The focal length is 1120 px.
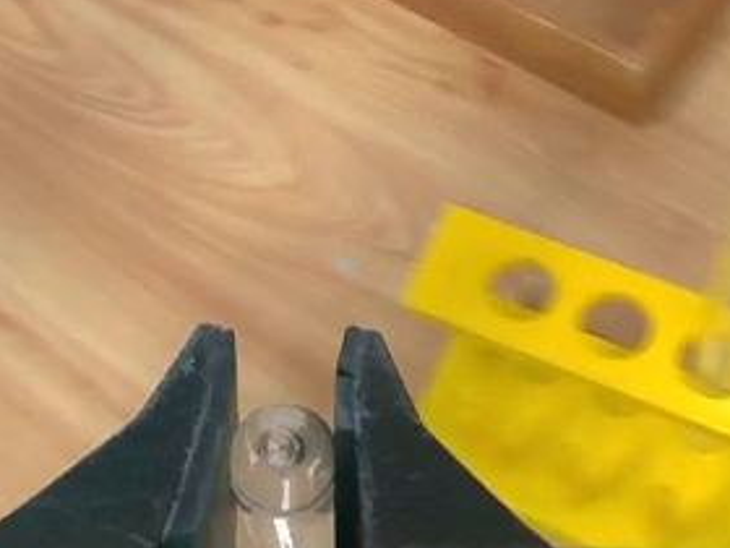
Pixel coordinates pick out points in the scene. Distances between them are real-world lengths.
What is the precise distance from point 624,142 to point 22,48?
304mm

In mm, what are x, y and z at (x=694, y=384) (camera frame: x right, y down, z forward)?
(98, 32, 337)

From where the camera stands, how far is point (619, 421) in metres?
0.415

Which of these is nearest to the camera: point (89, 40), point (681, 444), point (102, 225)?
point (681, 444)

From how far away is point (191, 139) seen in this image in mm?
519

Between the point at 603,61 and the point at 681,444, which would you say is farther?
the point at 603,61

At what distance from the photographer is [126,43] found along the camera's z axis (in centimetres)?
54.9

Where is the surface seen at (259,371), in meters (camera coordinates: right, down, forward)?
(-0.044, 0.040, 0.468)

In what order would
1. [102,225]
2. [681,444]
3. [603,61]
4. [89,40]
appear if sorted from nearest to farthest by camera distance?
[681,444] < [603,61] < [102,225] < [89,40]

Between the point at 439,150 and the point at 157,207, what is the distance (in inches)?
5.14

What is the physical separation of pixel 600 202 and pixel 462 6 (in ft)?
0.338

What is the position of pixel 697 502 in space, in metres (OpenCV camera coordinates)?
(0.116, 0.079, 0.399)

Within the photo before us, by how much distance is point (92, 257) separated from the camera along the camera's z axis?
1.662ft

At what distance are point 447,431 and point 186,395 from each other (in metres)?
0.320

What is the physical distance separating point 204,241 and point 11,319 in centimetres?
9.5

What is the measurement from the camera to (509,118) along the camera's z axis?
0.487 meters

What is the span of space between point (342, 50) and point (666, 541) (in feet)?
0.847

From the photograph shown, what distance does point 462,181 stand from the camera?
0.481m

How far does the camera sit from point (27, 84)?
0.553 m

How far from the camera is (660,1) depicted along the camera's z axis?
0.488 metres

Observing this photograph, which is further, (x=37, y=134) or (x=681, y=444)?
(x=37, y=134)

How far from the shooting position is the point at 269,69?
1.717ft

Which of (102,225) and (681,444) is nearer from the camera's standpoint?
(681,444)
